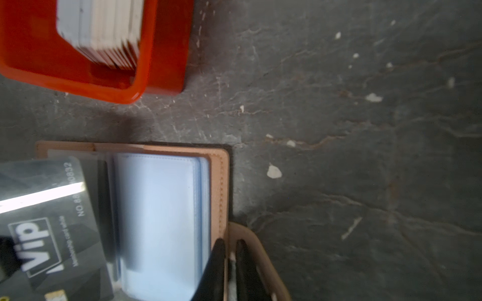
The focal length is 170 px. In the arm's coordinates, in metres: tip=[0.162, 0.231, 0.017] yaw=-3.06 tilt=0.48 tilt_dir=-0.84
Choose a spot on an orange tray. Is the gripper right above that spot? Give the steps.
Orange tray: pixel (41, 61)
Going straight down, the gripper lands at: (231, 242)
Offset right in the image ~ -0.107 m
Offset up in the image ~ 0.100 m
Image right, in the arm's axes = (cos(yaw), sin(yaw)) = (cos(-3.06), sin(-3.06)) = (-0.997, -0.082)
Image up, in the arm's axes = (-sin(yaw), cos(yaw)) = (0.082, -0.997)
Move = offset right * image right + offset up * image up = -0.107 * (-0.997, -0.082) + 0.100 * (0.082, -0.997) = (0.115, -0.091) m
New position = tip + move = (0.162, 0.231) + (0.115, -0.091) = (0.277, 0.140) m
Distance to move = sqrt(0.115**2 + (-0.091)**2) = 0.147 m
Lined up (within 0.02 m)? 0.147 >= 0.02, so no
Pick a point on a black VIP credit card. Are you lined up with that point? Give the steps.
Black VIP credit card: pixel (47, 220)
Going straight down, the gripper lands at: (231, 242)
Offset right in the image ~ -0.086 m
Offset up in the image ~ 0.019 m
Image right, in the arm's axes = (cos(yaw), sin(yaw)) = (cos(-3.06), sin(-3.06)) = (-0.997, -0.082)
Image up, in the arm's axes = (-sin(yaw), cos(yaw)) = (0.082, -0.997)
Move = offset right * image right + offset up * image up = -0.086 * (-0.997, -0.082) + 0.019 * (0.082, -0.997) = (0.087, -0.012) m
New position = tip + move = (0.162, 0.231) + (0.087, -0.012) = (0.249, 0.219) m
Distance to move = sqrt(0.087**2 + (-0.012)**2) = 0.088 m
Lined up (within 0.02 m)? 0.088 >= 0.02, so no
